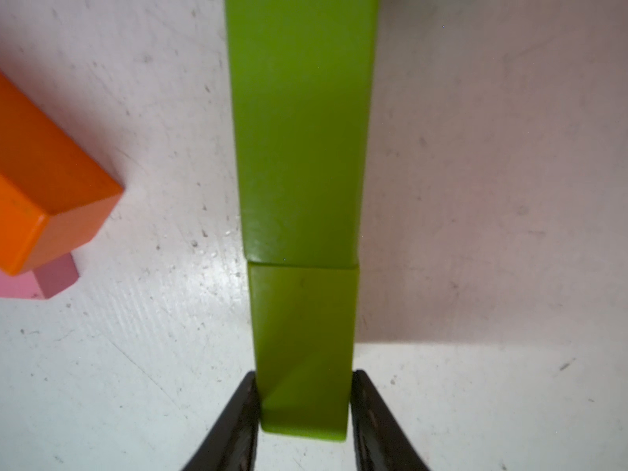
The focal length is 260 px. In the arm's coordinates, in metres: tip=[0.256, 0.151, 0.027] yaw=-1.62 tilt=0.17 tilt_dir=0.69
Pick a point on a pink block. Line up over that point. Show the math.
Pink block: at (60, 272)
Going straight down, the gripper lands at: (310, 385)
Offset right in the picture ≈ -0.101 m
Offset up in the picture ≈ 0.031 m
Picture right, in the arm's axes = (cos(yaw), sin(yaw)) = (cos(-1.62), sin(-1.62)) = (-0.049, -0.999)
Picture up, in the arm's axes = (-sin(yaw), cos(yaw)) = (0.999, -0.049)
Move = offset right × picture right + offset up × picture up = -0.101 × (-0.049, -0.999) + 0.031 × (0.999, -0.049) = (0.036, 0.099) m
New position = tip + move = (0.256, 0.151) + (0.036, 0.099) = (0.292, 0.250) m
Length of the move = √(0.036² + 0.099²) = 0.105 m
Already lined up (within 0.02 m)? 0.105 ≥ 0.02, so no
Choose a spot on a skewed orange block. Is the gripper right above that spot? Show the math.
Skewed orange block: at (31, 198)
Going straight down, the gripper lands at: (310, 385)
Offset right in the picture ≈ -0.075 m
Offset up in the picture ≈ 0.064 m
Picture right, in the arm's axes = (cos(yaw), sin(yaw)) = (cos(-1.62), sin(-1.62)) = (-0.049, -0.999)
Picture up, in the arm's axes = (-sin(yaw), cos(yaw)) = (0.999, -0.049)
Move = offset right × picture right + offset up × picture up = -0.075 × (-0.049, -0.999) + 0.064 × (0.999, -0.049) = (0.068, 0.072) m
New position = tip + move = (0.256, 0.151) + (0.068, 0.072) = (0.324, 0.223) m
Length of the move = √(0.068² + 0.072²) = 0.099 m
Lined up (within 0.02 m)? 0.099 ≥ 0.02, so no
